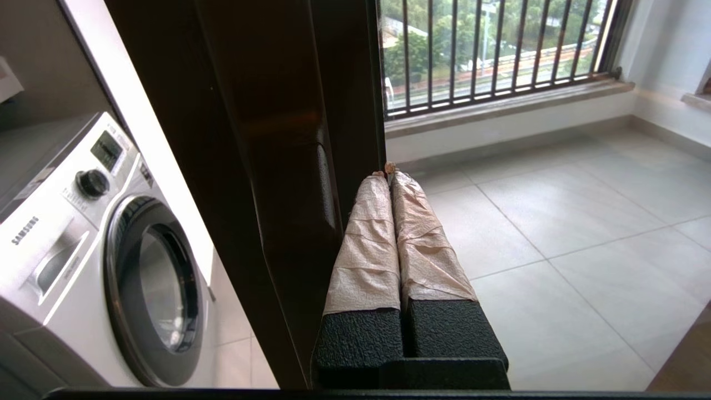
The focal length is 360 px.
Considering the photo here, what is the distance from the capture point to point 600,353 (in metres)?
1.17

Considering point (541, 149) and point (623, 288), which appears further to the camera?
point (541, 149)

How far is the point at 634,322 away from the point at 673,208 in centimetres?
76.5

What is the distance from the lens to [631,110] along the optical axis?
2.38 m

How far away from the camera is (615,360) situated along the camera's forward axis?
1.15m

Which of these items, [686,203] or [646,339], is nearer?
[646,339]

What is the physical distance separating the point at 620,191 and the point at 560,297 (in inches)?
32.72

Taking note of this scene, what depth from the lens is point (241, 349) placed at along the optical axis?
1254mm

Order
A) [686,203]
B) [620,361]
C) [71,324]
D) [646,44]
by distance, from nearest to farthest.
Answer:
[71,324]
[620,361]
[686,203]
[646,44]

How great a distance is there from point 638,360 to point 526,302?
1.174 feet

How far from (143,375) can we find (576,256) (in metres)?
1.55

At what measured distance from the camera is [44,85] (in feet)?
3.07

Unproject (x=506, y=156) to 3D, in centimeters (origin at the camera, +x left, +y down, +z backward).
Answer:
(-84.9, -28.0, -205.6)

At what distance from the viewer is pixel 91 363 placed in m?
0.60

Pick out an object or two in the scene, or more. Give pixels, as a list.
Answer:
- stile (278, 166)

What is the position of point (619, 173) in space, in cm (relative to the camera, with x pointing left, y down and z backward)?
(-138.4, -17.6, -190.1)

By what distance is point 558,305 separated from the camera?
4.323 feet

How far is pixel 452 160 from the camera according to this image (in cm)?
205.5
